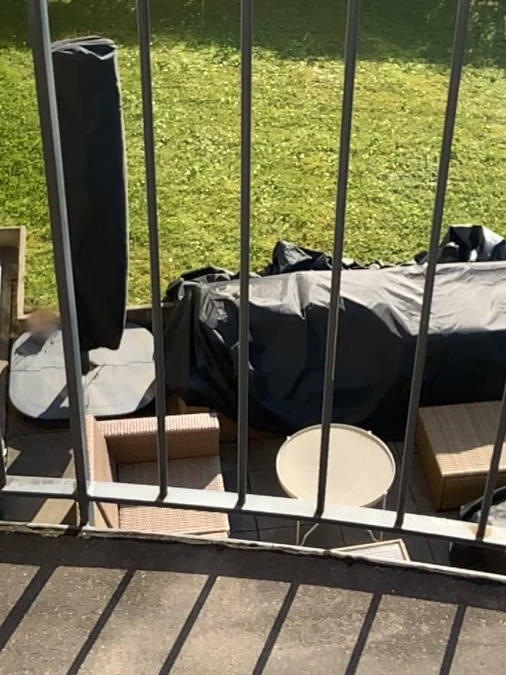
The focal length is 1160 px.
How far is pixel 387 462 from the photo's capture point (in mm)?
1840

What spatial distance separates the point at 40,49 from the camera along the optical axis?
1.44 metres

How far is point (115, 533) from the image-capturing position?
6.13 ft

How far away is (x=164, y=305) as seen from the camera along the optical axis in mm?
1648

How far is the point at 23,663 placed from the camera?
169 centimetres

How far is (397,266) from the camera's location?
1.67 metres

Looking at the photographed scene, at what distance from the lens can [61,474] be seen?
1894 mm

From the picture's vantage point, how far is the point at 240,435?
182 centimetres

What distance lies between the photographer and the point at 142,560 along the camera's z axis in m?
1.83

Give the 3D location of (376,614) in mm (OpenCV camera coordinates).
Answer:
(185, 414, 1762)

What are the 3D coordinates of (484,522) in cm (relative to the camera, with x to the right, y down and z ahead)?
(37, 29, 186)

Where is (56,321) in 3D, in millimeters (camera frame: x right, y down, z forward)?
(-283, -24, 1688)
